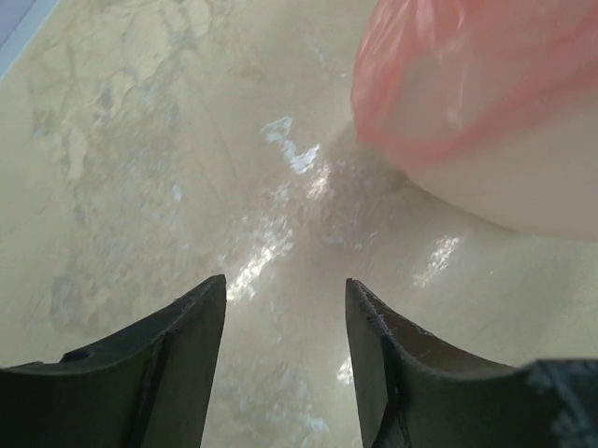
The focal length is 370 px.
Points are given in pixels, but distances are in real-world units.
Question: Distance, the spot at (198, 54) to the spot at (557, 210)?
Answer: Estimated: 0.369 m.

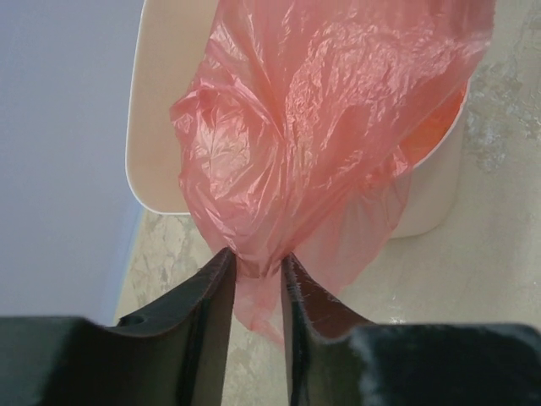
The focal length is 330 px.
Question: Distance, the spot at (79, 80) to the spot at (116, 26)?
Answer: Estimated: 0.116 m.

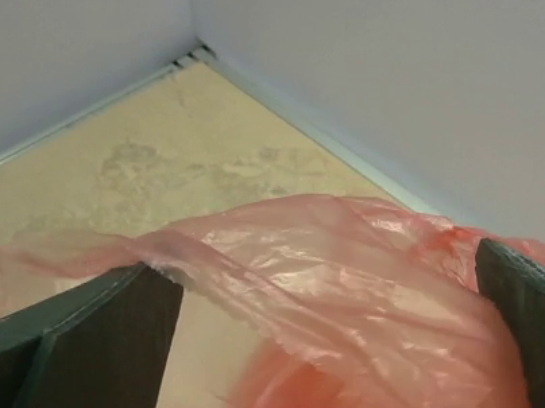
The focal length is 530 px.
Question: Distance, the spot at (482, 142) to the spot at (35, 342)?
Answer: Estimated: 0.546 m.

